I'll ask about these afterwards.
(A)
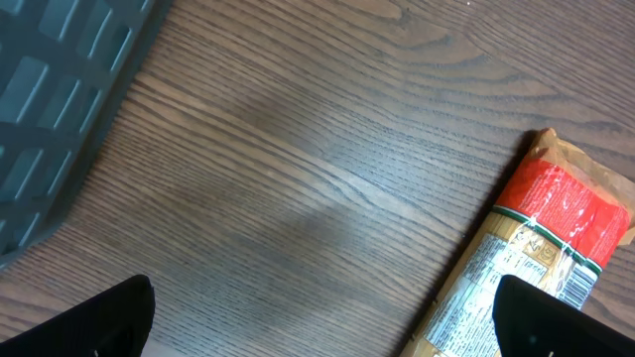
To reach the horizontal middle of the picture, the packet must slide left.
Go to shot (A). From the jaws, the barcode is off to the right as seen in the photo.
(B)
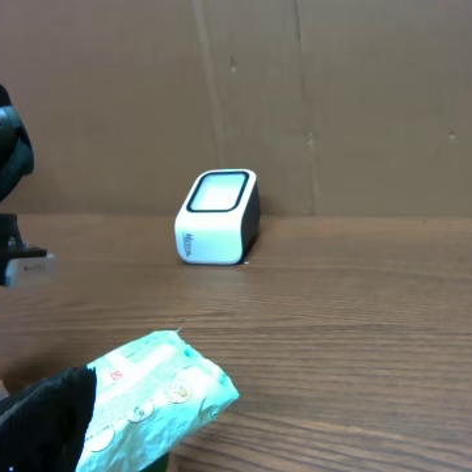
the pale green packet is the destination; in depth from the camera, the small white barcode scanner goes closer
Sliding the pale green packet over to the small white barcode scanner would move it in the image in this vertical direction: up.
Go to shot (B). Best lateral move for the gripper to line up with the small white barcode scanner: left.
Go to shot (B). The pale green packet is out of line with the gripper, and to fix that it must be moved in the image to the right.
